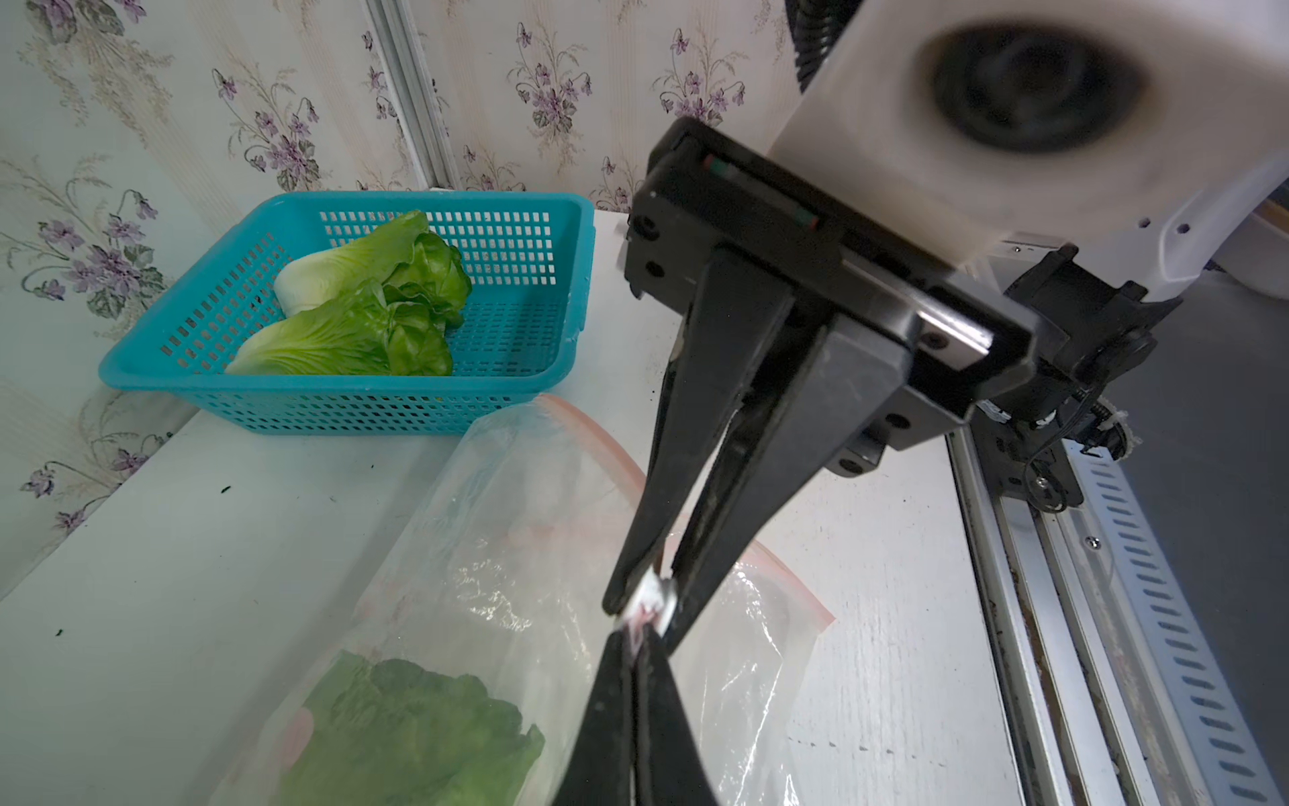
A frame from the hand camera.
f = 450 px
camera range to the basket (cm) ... 50.4
